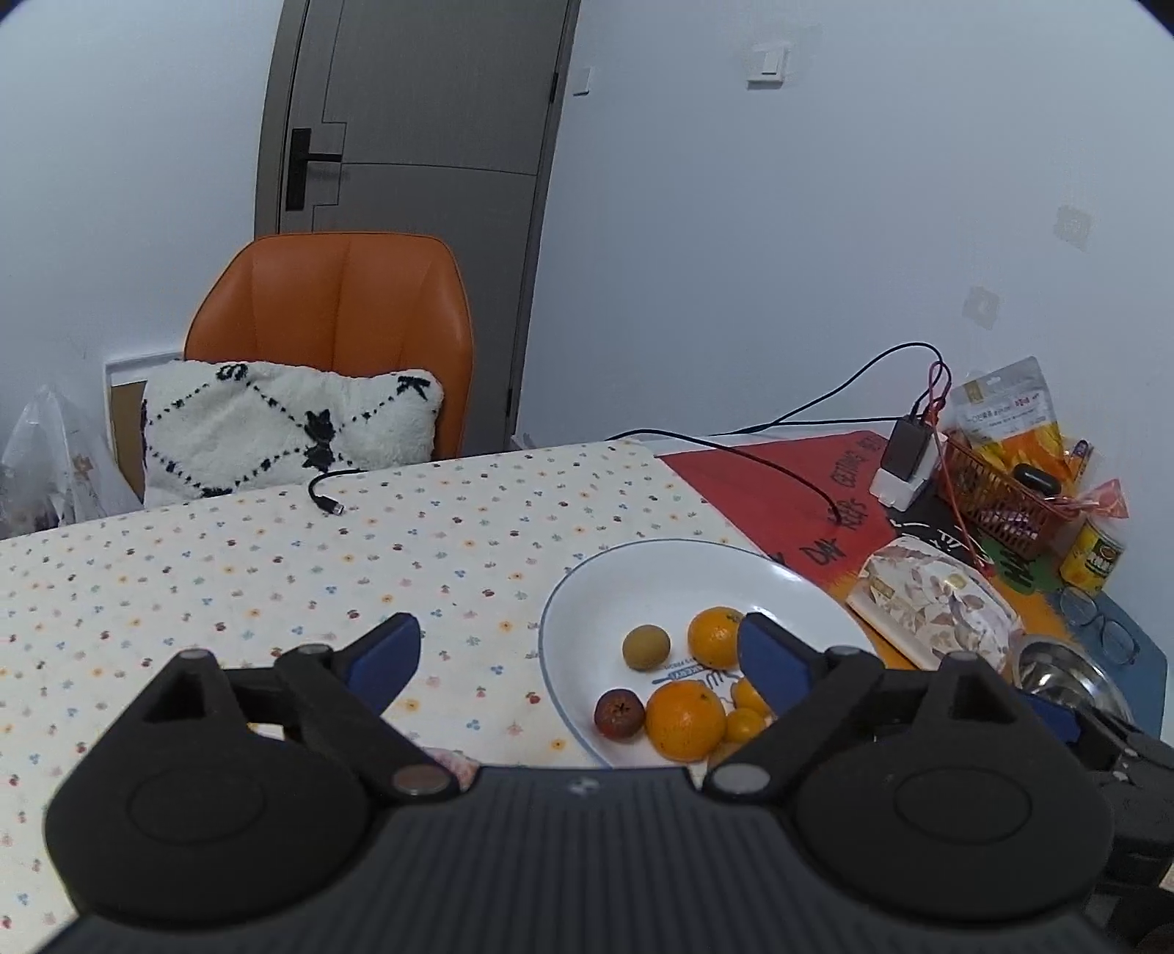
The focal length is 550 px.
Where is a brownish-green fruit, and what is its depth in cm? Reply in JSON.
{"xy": [646, 647], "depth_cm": 29.7}
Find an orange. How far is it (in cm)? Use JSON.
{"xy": [682, 713], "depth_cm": 24.7}
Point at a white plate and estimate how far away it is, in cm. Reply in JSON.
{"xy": [646, 581], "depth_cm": 35.1}
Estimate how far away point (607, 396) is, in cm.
147.3
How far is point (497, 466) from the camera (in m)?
0.500
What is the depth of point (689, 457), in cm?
57.4
